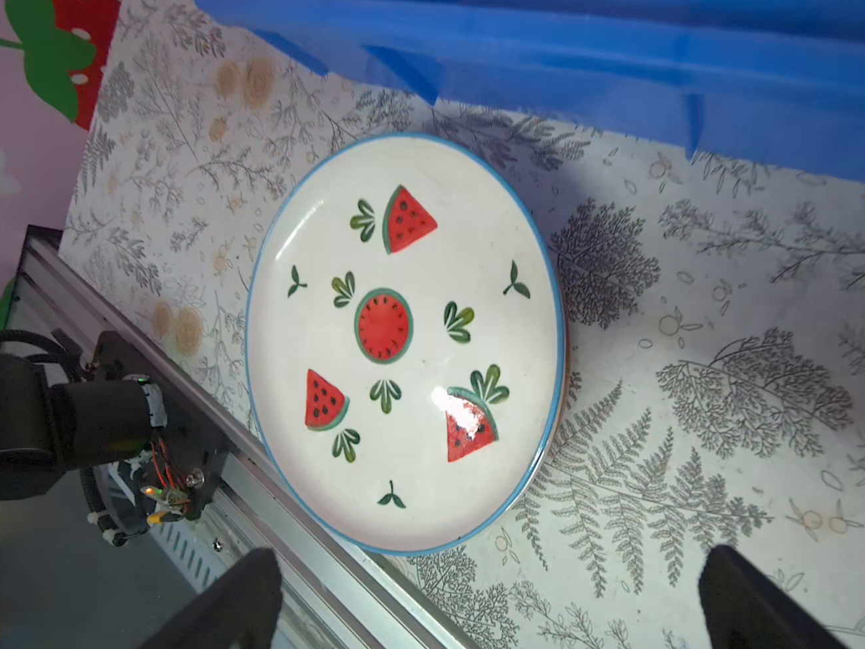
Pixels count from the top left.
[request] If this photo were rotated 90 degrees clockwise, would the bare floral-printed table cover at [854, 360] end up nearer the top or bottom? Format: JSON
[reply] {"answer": "bottom"}
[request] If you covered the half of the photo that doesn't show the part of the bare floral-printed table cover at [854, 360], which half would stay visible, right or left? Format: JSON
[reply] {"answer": "right"}
